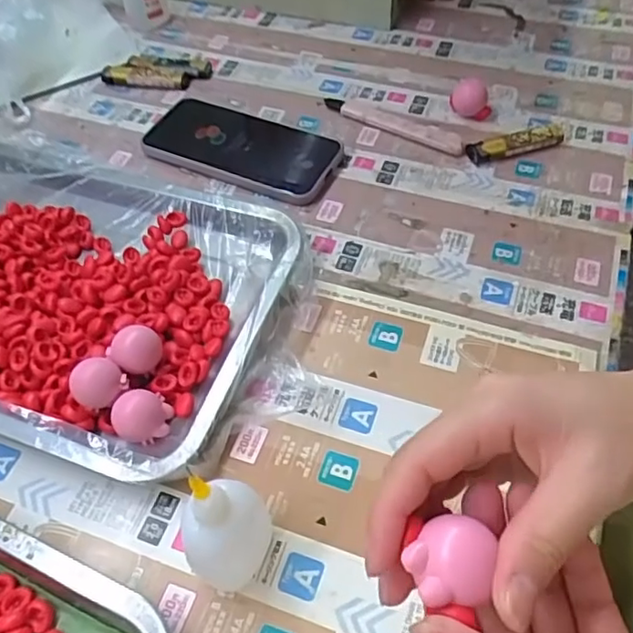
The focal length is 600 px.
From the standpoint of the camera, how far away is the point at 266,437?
35.1 centimetres

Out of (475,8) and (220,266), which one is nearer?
(220,266)

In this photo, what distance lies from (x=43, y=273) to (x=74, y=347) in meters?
0.081

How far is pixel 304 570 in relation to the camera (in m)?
0.307

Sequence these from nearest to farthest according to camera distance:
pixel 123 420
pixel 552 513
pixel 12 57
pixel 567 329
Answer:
pixel 552 513, pixel 123 420, pixel 567 329, pixel 12 57

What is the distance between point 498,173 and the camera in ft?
1.567

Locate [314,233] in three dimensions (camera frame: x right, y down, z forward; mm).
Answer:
(-2, -62, 448)

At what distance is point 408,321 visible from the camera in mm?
395

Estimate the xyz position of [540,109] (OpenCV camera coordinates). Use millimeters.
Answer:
(199, -183, 528)

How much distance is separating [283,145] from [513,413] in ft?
1.187

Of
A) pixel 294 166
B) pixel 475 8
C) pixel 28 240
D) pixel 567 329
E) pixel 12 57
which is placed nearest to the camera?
pixel 567 329

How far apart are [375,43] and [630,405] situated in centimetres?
51.7

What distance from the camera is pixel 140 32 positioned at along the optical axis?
640 millimetres

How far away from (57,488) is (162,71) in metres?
0.407

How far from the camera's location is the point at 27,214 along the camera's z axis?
45.0 centimetres

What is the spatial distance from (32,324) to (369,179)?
0.901ft

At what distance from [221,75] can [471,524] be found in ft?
1.710

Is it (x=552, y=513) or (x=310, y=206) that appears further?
(x=310, y=206)

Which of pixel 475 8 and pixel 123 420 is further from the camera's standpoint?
pixel 475 8

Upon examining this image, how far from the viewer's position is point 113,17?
2.152 feet

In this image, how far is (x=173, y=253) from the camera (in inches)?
16.48

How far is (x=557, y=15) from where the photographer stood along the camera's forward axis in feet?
2.054

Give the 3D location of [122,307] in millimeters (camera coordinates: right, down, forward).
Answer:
(-128, -6, 393)
